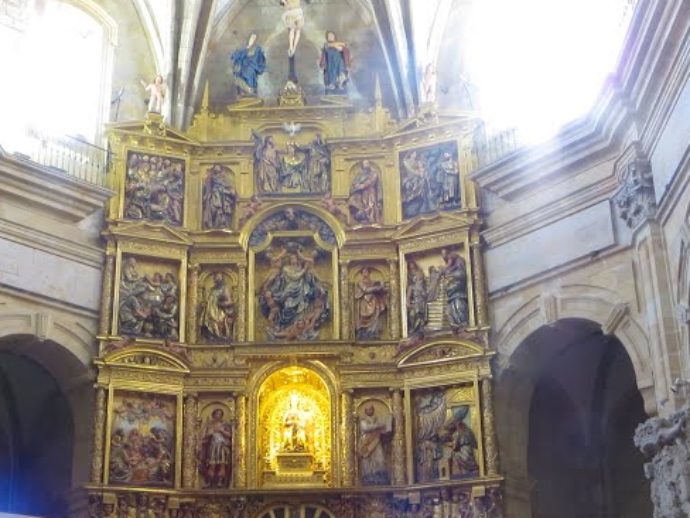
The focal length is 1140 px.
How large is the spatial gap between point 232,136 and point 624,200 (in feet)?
25.0

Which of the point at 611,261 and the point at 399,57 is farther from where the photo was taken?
the point at 399,57

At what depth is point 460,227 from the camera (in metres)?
18.4

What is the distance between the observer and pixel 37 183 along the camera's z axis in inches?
689

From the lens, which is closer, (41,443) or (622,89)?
(622,89)

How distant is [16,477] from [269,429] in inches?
184

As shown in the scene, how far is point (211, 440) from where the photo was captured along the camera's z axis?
1799 cm

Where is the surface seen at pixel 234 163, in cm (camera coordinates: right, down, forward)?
(-193, -166, 1982)

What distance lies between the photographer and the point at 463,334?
17.8m

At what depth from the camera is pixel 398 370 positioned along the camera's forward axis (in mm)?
18153

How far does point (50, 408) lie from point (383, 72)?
8.48 m

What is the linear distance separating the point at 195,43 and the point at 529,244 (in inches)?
294

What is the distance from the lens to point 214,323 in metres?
18.7

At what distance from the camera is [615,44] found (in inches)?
664

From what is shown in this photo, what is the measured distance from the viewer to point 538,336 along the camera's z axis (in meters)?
17.3

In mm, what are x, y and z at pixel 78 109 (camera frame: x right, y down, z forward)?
(-4664, -2609, 19819)

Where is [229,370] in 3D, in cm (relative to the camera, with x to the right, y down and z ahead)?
(-187, 180, 1839)

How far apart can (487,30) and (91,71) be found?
23.0 ft

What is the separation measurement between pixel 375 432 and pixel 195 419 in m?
2.88

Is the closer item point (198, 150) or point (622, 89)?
point (622, 89)

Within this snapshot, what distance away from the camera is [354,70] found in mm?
21254
